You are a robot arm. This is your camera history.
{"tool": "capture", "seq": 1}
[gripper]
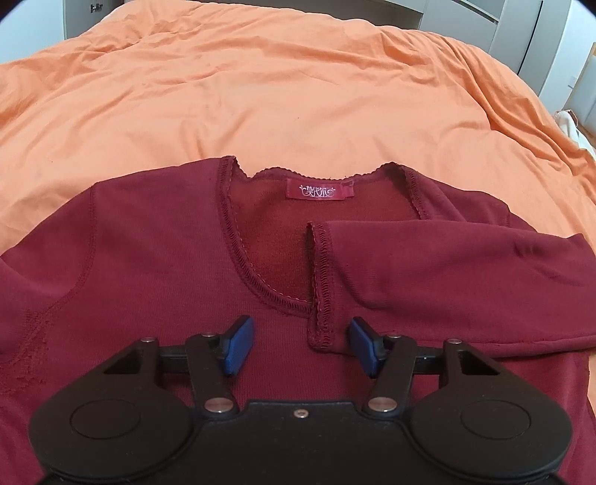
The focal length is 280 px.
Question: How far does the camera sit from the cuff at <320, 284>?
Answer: 16.6 cm

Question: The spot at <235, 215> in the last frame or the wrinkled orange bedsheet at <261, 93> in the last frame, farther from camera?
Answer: the wrinkled orange bedsheet at <261, 93> in the last frame

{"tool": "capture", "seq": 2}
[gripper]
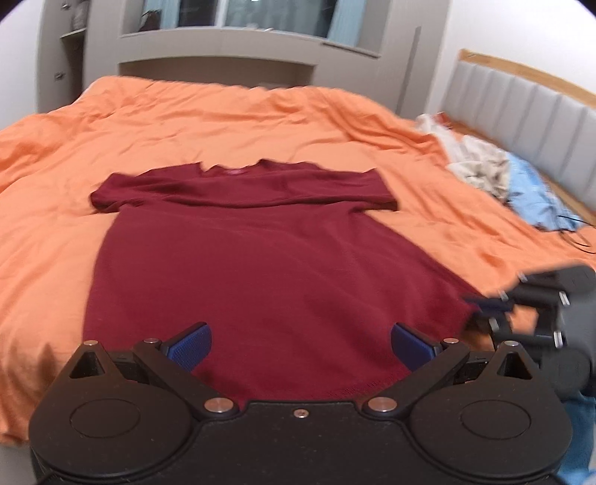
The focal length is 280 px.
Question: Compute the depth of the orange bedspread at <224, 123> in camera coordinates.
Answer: 84.9 cm

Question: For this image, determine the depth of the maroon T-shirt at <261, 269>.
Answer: 22.7 cm

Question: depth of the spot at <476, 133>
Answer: 129.7 cm

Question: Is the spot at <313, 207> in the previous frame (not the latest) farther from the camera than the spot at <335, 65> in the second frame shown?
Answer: no

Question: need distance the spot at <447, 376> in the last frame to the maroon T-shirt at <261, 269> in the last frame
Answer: 17.6 cm

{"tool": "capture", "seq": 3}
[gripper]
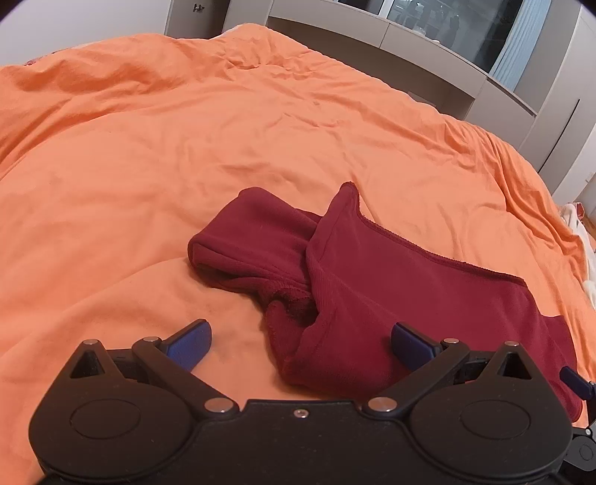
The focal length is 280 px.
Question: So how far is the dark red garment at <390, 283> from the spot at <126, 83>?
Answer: 56.7 cm

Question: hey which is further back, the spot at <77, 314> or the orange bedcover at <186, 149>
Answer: the orange bedcover at <186, 149>

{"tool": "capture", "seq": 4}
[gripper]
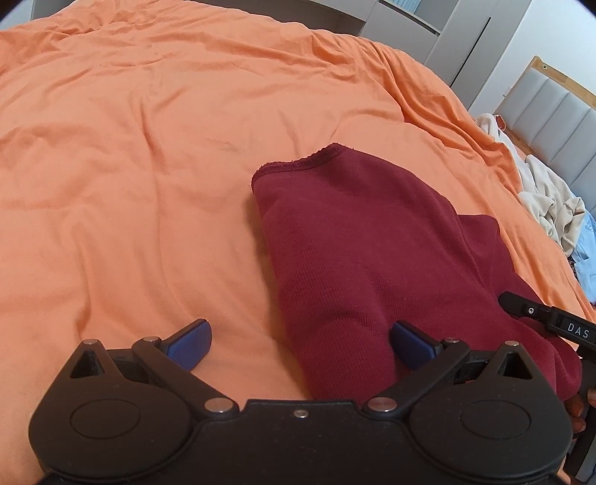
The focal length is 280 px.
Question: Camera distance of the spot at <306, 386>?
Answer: 13.8 cm

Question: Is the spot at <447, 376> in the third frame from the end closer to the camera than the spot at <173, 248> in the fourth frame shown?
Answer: yes

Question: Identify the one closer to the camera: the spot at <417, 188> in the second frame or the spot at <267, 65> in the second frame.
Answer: the spot at <417, 188> in the second frame

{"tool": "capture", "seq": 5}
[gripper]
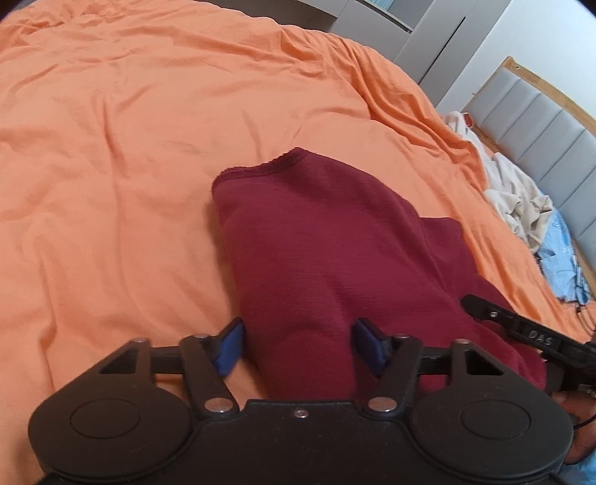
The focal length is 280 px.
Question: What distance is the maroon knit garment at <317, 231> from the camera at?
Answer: 18.8 cm

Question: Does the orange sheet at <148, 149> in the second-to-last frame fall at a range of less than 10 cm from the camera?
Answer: no

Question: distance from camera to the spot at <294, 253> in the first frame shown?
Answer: 18.0 cm

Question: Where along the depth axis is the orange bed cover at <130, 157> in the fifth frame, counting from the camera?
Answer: 21.4 cm

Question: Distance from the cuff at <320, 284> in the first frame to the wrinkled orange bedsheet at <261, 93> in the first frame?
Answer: 30.2 cm

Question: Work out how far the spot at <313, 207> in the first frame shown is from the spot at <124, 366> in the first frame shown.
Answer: 16.6 cm

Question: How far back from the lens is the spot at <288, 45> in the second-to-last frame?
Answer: 57.2 cm

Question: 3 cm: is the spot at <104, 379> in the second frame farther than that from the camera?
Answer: yes

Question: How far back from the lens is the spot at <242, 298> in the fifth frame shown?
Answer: 15.8 cm

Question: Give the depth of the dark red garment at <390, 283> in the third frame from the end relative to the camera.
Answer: 29.4 cm

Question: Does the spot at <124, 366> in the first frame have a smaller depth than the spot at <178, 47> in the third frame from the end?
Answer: yes

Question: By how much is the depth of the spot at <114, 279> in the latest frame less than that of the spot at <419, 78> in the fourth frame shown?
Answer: 49.4 cm

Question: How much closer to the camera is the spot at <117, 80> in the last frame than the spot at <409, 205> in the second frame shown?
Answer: 32.9 cm

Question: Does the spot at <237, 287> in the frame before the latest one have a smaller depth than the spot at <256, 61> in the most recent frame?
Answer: yes

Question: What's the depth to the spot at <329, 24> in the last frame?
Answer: 123.6 cm

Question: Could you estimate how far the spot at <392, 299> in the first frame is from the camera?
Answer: 16.1 cm

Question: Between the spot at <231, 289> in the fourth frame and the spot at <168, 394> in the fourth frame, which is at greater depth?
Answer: the spot at <231, 289> in the fourth frame

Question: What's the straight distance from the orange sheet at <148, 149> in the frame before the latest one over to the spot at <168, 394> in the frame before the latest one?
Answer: 24.6 cm

